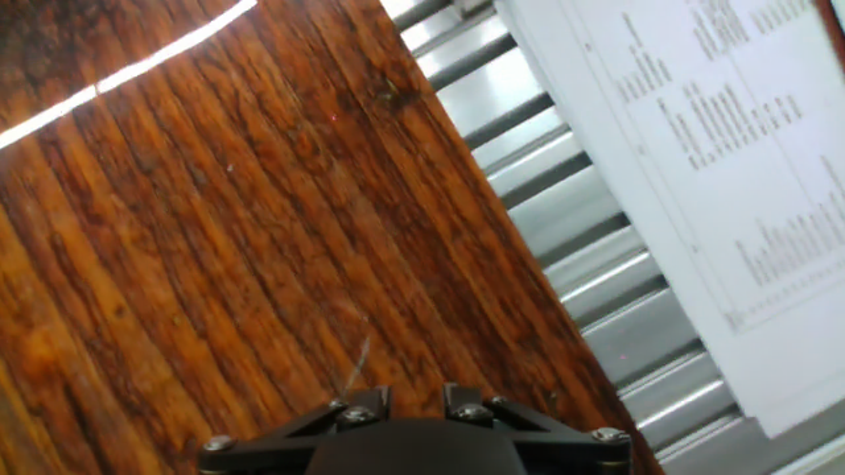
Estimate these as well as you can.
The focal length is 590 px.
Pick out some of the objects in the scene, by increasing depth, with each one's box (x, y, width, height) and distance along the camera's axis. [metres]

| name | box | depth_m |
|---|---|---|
| white printed paper | [499, 0, 346, 437] | 0.326 |
| corrugated metal shutter | [383, 0, 462, 474] | 0.326 |

